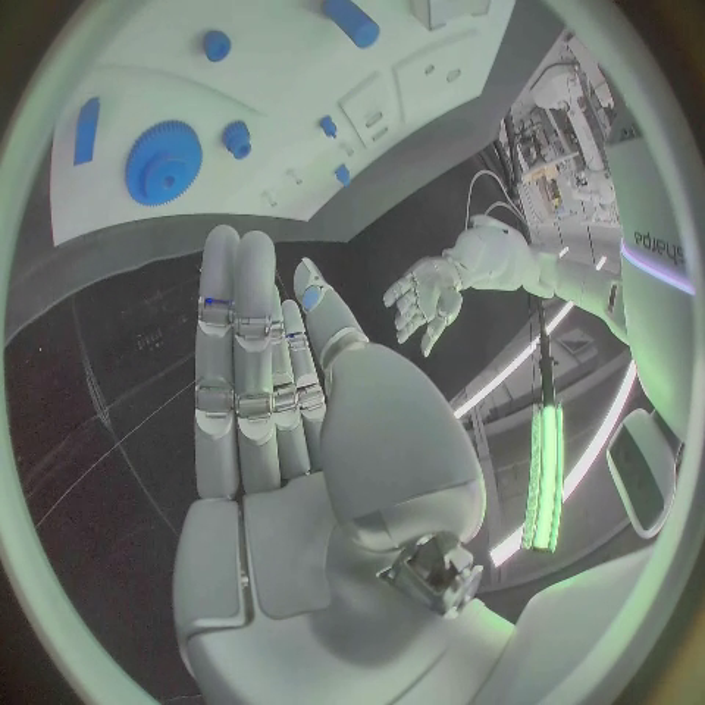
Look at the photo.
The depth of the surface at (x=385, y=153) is 28 cm.
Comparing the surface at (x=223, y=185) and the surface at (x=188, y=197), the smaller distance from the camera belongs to the surface at (x=188, y=197).
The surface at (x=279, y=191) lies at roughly 23 cm from the camera.
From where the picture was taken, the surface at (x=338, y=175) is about 26 cm away.
